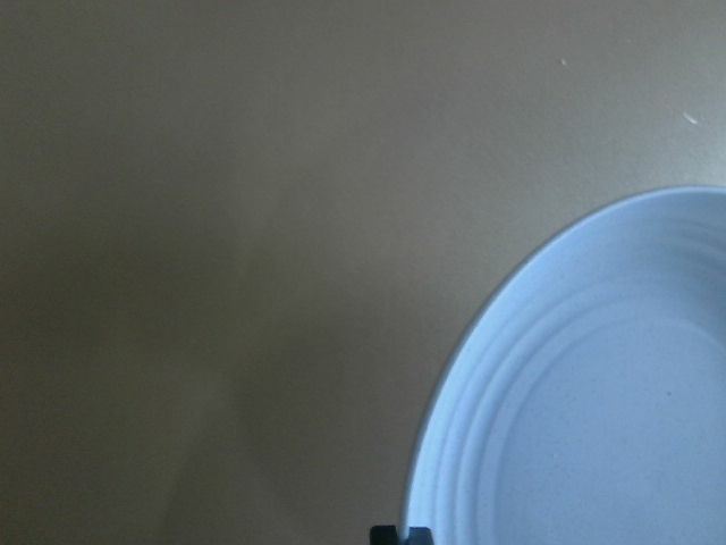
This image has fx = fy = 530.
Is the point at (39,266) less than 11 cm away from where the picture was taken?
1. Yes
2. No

2

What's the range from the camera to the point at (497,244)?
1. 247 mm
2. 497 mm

1

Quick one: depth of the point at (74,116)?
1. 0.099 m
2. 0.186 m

2

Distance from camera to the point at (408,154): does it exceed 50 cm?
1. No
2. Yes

1

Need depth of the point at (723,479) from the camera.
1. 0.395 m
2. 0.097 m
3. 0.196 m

3

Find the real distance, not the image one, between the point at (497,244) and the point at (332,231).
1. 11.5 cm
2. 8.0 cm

2

